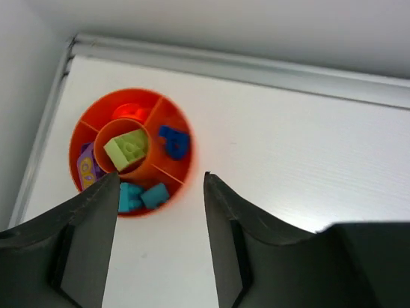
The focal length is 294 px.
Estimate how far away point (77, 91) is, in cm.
46.6
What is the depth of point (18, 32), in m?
0.47
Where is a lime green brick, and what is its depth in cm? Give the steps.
Location: (125, 149)
Endpoints: (109, 158), (147, 143)
Apparent size = √((147 − 109)² + (158 − 143)²) = 41 px
True size ≈ 4.6 cm
Depth = focal length × true size / apparent size = 294 × 4.6 / 41 = 33.0 cm
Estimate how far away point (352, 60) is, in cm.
39.8
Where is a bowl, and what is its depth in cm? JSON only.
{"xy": [184, 173], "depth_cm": 33.4}
